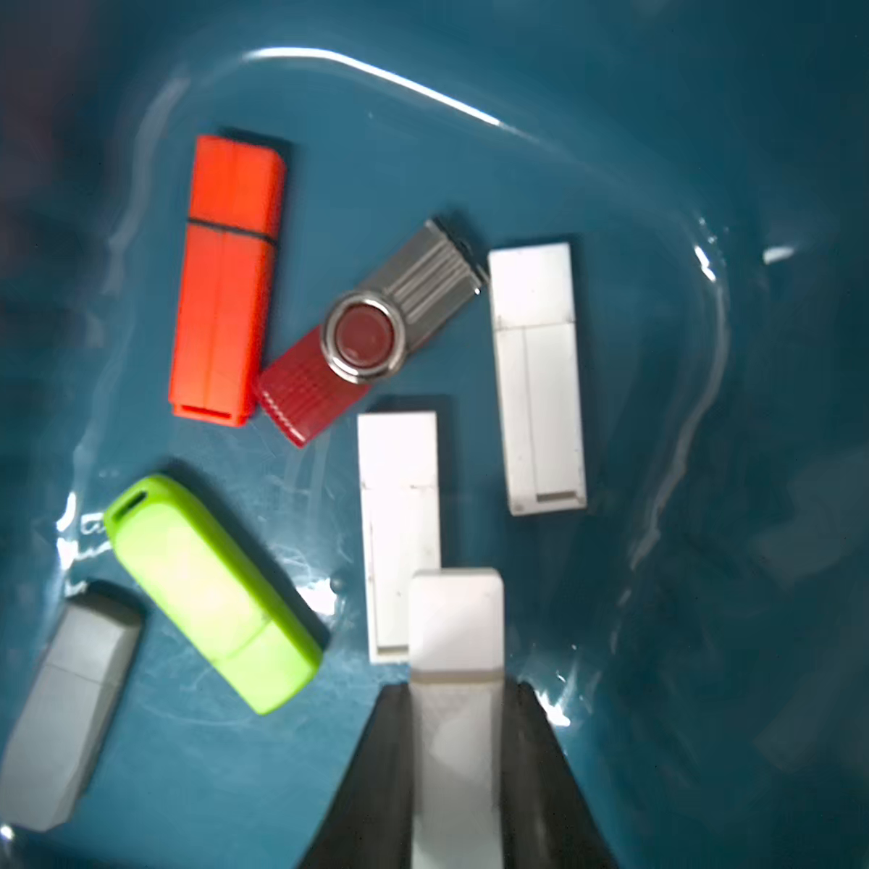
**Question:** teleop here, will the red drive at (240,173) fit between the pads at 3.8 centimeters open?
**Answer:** yes

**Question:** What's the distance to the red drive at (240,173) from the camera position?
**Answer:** 10.0 centimeters

